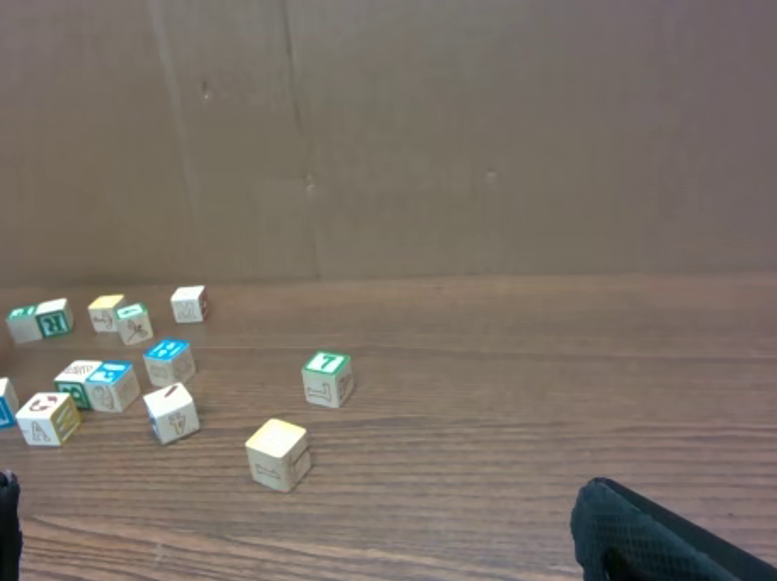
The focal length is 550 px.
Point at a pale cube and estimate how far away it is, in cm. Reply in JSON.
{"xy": [279, 457], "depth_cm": 34.0}
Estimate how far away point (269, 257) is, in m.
0.661
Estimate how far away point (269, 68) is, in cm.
56.4
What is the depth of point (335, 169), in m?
0.593
